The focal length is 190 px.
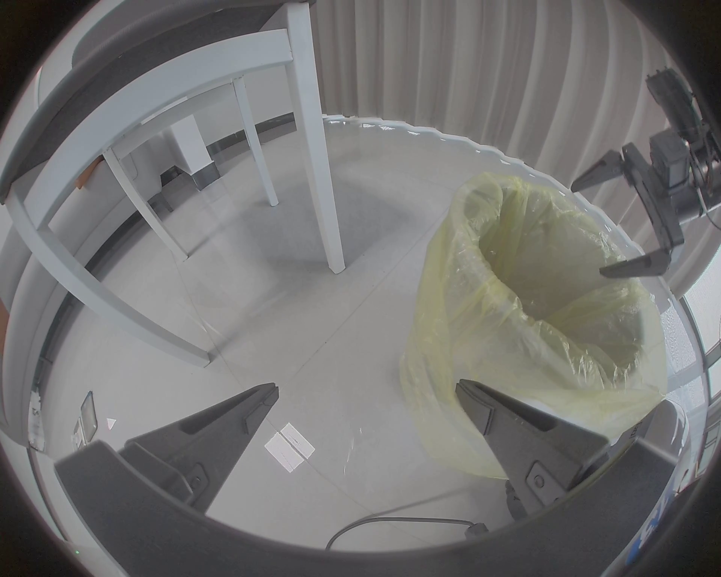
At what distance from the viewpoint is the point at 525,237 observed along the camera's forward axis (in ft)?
0.67

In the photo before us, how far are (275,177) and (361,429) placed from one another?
3.008 feet

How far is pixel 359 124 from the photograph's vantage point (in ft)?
3.97

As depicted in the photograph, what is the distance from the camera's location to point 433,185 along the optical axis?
62.3 centimetres

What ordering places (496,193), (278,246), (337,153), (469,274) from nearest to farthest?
(469,274) → (496,193) → (278,246) → (337,153)

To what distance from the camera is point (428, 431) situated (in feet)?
0.81

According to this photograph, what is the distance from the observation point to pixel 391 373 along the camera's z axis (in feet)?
1.00

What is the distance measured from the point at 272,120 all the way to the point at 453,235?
2.18 metres

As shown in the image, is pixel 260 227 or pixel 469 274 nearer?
pixel 469 274

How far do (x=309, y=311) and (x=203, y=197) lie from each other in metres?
0.88

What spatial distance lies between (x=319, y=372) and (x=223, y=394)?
190mm

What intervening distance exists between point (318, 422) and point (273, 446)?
0.09 meters

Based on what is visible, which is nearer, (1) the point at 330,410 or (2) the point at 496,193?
(2) the point at 496,193

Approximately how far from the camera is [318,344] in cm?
33.9

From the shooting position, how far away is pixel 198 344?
34.2 centimetres

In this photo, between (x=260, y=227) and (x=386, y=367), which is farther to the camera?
(x=260, y=227)

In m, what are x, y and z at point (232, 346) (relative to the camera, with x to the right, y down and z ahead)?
(-0.256, 0.114, 0.340)

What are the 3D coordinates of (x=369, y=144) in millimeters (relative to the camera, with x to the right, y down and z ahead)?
(54, -777, 899)

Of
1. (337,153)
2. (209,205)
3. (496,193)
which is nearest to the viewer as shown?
(496,193)

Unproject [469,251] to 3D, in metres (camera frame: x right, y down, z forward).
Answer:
(0.069, -0.024, 0.112)

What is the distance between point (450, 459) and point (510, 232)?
33.2 cm

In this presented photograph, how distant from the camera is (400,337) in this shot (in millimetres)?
339

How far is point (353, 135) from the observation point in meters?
1.03
